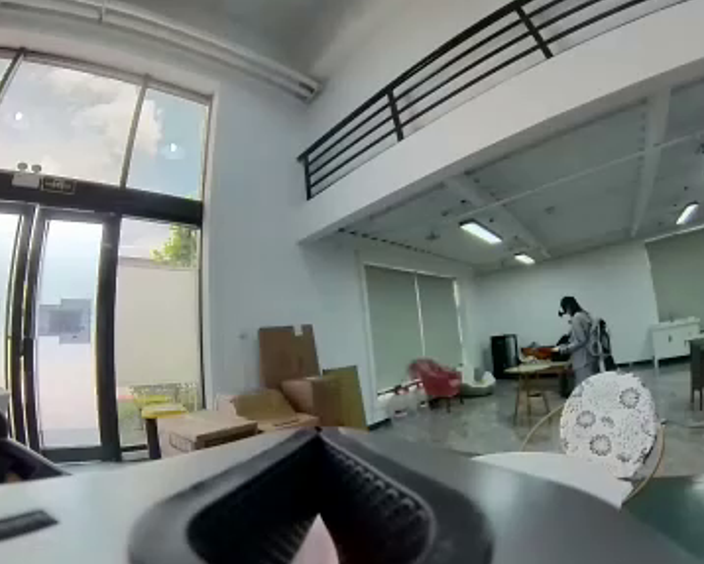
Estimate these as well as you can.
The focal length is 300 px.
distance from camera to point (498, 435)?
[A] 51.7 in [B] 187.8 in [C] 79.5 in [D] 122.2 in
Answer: [D]
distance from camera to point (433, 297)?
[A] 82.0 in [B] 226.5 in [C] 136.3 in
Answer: [B]
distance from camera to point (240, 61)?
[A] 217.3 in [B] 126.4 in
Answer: [B]
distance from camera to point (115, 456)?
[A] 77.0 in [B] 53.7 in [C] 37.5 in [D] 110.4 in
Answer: [A]
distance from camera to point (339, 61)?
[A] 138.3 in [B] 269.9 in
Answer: [A]
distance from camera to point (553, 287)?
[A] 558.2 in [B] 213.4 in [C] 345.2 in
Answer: [B]
